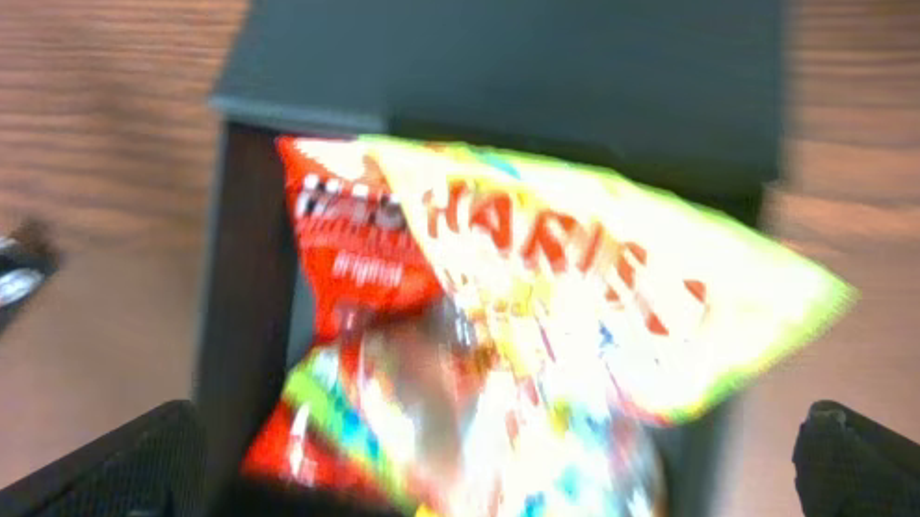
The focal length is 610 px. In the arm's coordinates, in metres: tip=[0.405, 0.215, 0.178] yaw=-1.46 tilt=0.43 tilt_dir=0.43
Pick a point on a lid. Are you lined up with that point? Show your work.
Lid: pixel (545, 25)
Going straight down, the gripper lands at: (545, 332)
Error right in the picture ~ -0.002 m
Error up in the picture ~ 0.107 m
Picture right, in the arm's axes = (cos(yaw), sin(yaw)) = (cos(-1.46), sin(-1.46)) = (0.111, -0.994)
Picture up, in the arm's axes = (-sin(yaw), cos(yaw)) = (0.994, 0.111)
Move = error right * picture right + error up * picture up = -0.002 * (0.111, -0.994) + 0.107 * (0.994, 0.111) = (0.106, 0.014) m
Target = tip + move = (0.405, 0.215) + (0.106, 0.014) = (0.511, 0.229) m
Length of the move = sqrt(0.106**2 + 0.014**2) = 0.107 m
Lined up (within 0.02 m)? 0.107 >= 0.02, so no
